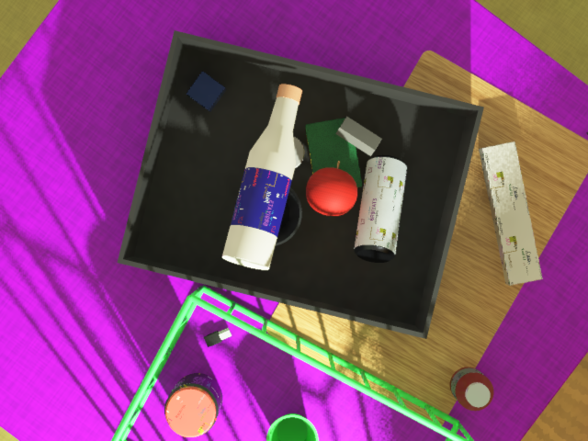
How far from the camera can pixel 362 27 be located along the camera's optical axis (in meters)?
1.855

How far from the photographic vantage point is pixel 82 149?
1856mm

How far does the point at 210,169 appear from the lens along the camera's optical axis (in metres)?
1.851

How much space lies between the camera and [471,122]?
1772 mm

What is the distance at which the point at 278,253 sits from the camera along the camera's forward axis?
1.852 m

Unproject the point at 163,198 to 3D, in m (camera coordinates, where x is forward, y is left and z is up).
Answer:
(1.852, 0.174, 0.029)

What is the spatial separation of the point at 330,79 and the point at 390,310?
1.046 feet

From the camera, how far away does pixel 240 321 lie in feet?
5.411

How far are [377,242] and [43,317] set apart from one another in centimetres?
46.4

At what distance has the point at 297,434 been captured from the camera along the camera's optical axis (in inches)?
73.02

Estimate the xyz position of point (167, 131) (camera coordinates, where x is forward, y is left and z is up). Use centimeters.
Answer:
(185.1, 16.9, 11.9)

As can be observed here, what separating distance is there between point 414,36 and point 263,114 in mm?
229

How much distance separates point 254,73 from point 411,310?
14.92 inches

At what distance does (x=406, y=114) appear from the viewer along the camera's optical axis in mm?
1851

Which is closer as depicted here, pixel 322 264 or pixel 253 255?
pixel 253 255

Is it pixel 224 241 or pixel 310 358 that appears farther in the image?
pixel 224 241

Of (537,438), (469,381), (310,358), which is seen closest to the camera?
(310,358)
